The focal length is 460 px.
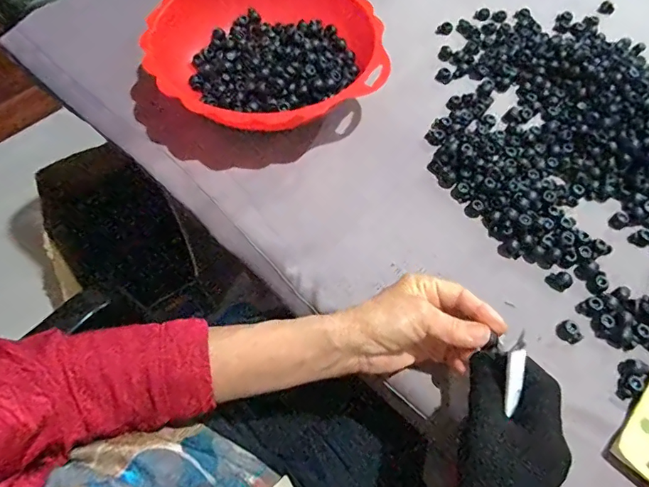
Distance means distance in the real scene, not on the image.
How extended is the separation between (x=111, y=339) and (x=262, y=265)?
0.142 metres

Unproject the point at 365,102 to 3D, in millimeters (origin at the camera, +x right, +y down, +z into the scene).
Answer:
(48, -164, 518)

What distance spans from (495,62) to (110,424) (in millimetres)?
543

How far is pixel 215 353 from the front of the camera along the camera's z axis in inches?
13.27

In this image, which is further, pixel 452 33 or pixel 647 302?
pixel 452 33

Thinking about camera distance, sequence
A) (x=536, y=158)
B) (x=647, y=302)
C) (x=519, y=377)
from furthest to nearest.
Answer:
(x=536, y=158) > (x=647, y=302) > (x=519, y=377)

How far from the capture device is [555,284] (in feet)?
1.382

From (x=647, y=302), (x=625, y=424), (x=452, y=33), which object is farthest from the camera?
(x=452, y=33)

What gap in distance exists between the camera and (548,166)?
478 mm

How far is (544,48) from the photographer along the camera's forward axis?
551 mm

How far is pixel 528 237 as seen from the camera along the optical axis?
1.423 feet

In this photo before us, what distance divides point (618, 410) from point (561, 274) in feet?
0.381

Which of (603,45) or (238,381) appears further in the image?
(603,45)

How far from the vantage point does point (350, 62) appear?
506mm

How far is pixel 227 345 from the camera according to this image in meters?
0.340

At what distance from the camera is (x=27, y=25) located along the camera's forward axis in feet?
1.976

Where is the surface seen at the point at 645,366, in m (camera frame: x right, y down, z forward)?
(0.269, 0.101, 0.385)

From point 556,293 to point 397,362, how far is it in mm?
177

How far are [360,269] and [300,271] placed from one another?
5.6 centimetres

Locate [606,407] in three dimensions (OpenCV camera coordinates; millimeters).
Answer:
(229, 131, 377)

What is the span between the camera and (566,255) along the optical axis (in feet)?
1.404

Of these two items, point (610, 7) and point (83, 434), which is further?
point (610, 7)

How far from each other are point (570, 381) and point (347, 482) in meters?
0.208
